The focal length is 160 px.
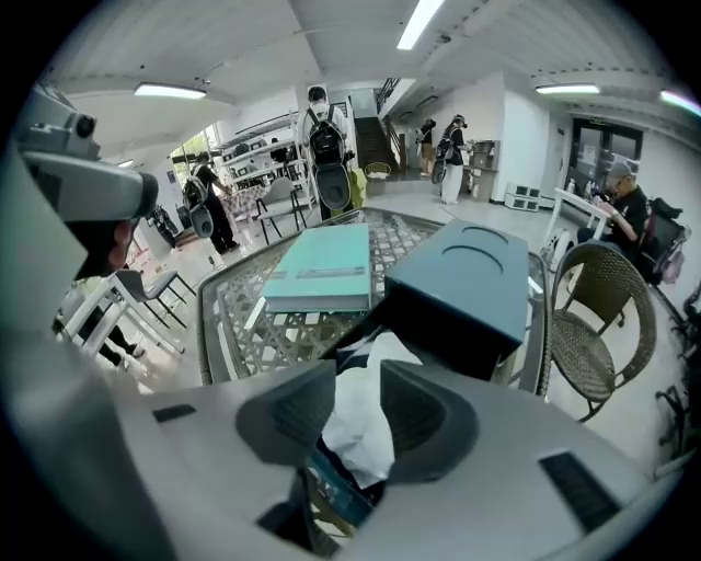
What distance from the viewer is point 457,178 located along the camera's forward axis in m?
2.425

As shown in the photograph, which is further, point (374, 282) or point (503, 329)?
point (374, 282)

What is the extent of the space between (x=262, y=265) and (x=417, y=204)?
3.099m

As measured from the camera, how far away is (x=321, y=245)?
330 millimetres

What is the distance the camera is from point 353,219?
1.833ft

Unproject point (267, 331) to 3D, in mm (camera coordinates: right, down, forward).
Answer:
(-137, 82, 232)

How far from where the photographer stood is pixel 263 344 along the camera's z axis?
0.701ft

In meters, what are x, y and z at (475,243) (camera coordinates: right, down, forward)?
(0.180, -0.053, 0.215)

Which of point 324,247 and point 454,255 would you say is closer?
point 454,255

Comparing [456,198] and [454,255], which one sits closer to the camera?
[454,255]

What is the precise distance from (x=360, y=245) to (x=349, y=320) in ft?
0.481

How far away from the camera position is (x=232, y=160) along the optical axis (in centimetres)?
251.6

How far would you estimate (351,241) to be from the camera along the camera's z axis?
0.330 metres

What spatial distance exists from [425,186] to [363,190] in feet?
7.156

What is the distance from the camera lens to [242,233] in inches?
109.48

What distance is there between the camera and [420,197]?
3189 mm

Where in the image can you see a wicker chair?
[597, 319]

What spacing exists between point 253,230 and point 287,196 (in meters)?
1.465

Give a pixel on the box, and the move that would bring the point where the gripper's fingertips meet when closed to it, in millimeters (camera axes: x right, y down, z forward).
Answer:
(460,286), offset (114, -45, 48)
